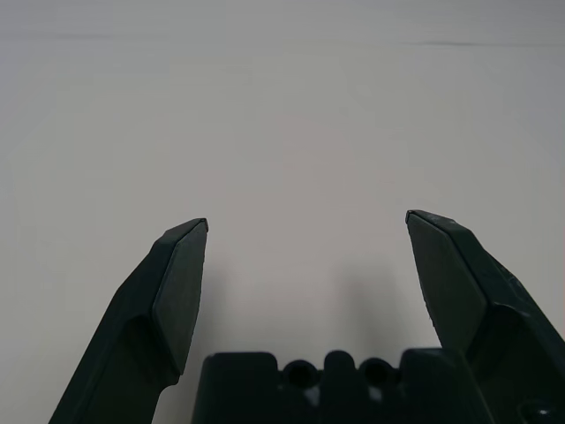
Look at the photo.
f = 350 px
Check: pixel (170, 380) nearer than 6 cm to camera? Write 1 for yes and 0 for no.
0

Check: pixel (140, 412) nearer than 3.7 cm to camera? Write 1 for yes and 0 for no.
0

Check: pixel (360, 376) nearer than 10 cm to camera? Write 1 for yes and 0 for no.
1

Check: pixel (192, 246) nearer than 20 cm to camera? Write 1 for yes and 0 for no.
1

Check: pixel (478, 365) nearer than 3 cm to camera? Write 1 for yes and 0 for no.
0

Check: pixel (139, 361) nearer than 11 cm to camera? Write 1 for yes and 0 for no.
1

